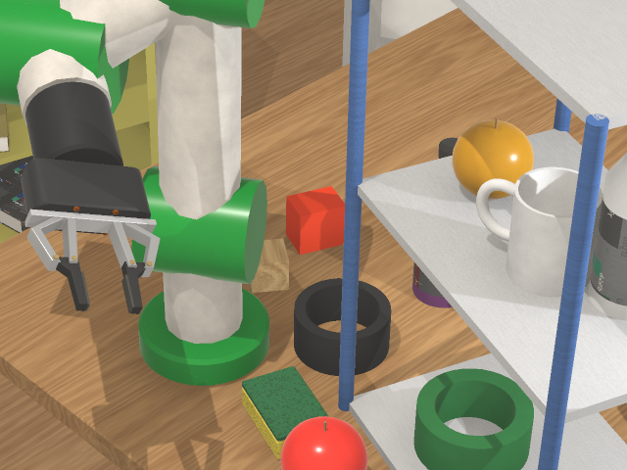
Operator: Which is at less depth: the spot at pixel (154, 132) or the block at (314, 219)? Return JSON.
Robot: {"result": "block at (314, 219)"}
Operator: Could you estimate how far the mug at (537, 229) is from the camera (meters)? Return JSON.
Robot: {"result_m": 1.28}
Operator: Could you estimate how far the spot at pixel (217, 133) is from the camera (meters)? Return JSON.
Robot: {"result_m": 1.49}
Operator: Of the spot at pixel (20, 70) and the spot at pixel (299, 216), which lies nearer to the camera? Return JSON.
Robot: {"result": "spot at pixel (20, 70)"}
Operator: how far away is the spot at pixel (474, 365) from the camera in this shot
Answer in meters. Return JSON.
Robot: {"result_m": 1.64}
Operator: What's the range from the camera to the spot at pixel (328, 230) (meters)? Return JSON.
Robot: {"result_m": 1.80}
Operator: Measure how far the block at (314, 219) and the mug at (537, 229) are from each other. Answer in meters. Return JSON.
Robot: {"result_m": 0.53}
